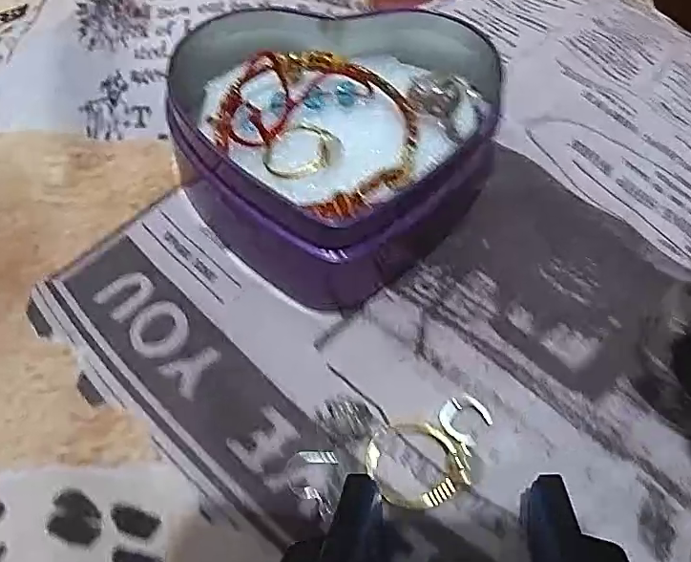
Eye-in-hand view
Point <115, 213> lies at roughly 16.5 centimeters from the camera.
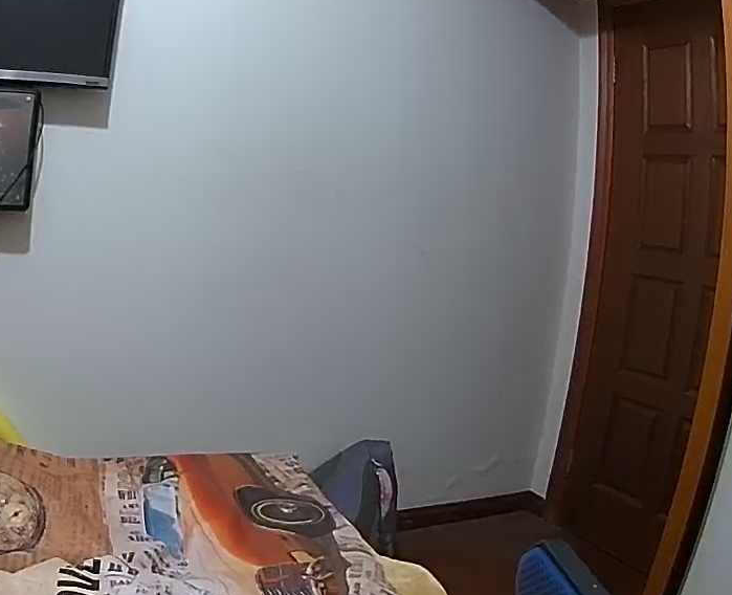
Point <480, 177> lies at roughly 208.3 centimeters from the camera.
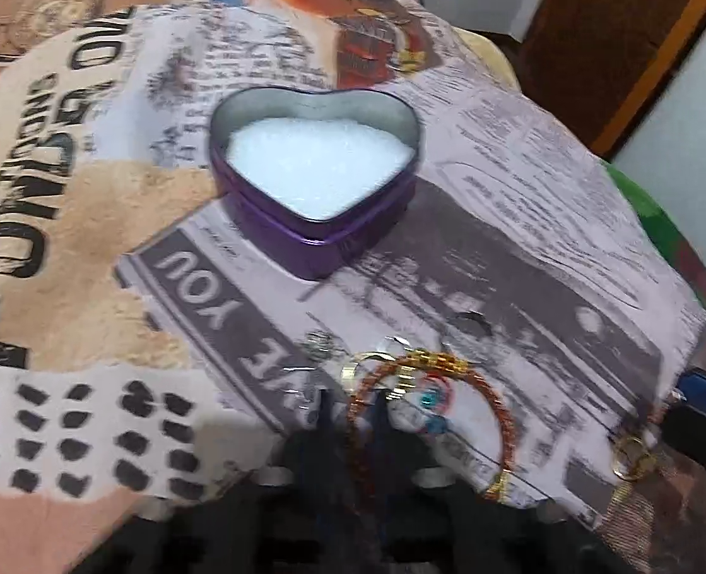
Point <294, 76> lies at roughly 22.0 centimeters from the camera.
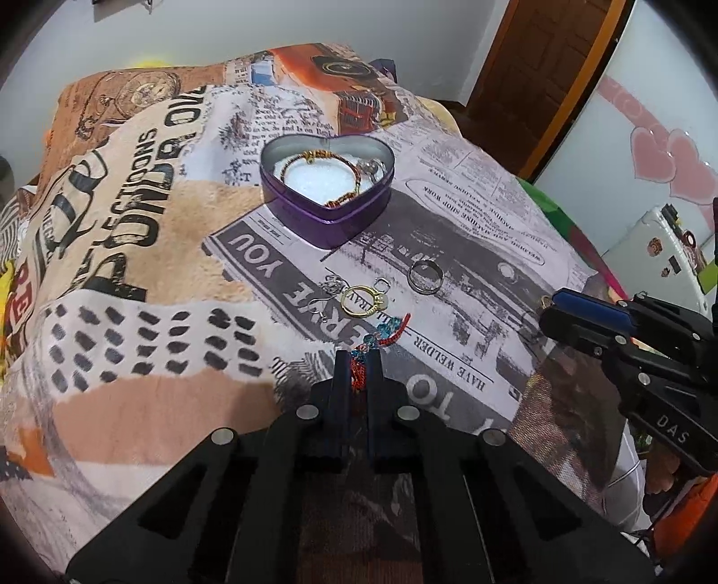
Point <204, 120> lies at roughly 19.9 centimeters from the camera.
